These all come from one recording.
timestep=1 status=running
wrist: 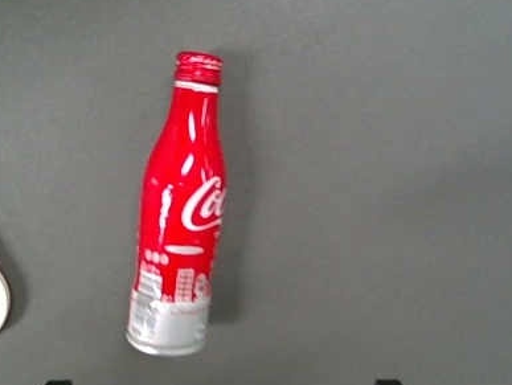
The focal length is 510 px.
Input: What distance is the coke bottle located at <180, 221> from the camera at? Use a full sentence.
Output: The distance from the camera to the coke bottle located at <180, 221> is 11.8 inches.
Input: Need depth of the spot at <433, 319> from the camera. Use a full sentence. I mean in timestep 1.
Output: From where the picture was taken, the spot at <433, 319> is about 14.4 inches away.
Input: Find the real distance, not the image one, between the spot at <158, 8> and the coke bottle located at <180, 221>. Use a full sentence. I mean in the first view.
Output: The distance of the spot at <158, 8> from the coke bottle located at <180, 221> is about 5.5 inches.
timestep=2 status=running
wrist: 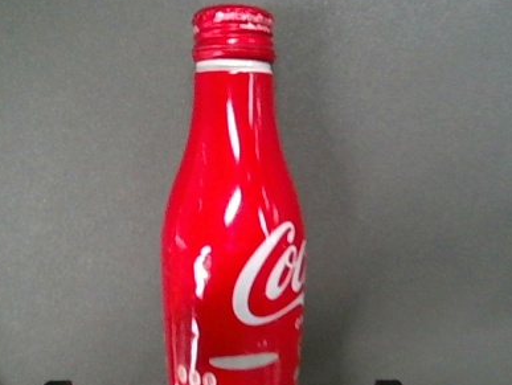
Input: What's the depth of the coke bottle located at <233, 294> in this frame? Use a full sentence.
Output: The distance between the camera and the coke bottle located at <233, 294> comes out to 6.3 inches.
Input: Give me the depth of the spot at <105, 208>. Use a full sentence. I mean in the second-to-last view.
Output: The scene depth at the spot at <105, 208> is 13.8 inches.
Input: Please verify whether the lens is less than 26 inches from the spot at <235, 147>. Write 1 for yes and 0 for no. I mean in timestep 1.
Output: 1
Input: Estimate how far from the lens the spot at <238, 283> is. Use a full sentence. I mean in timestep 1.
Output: The distance between the lens and the spot at <238, 283> is 14.2 inches.
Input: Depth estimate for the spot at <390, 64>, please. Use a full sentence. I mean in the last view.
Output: The distance from the camera to the spot at <390, 64> is 7.8 inches.
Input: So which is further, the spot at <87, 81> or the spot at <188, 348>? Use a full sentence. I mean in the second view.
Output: Between the spot at <188, 348> and the spot at <87, 81>, the one that lies farther from the camera is the spot at <87, 81>.
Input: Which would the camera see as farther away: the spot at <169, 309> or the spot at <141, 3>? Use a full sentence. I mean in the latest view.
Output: When the spot at <169, 309> and the spot at <141, 3> are compared by camera distance, the farther is the spot at <141, 3>.
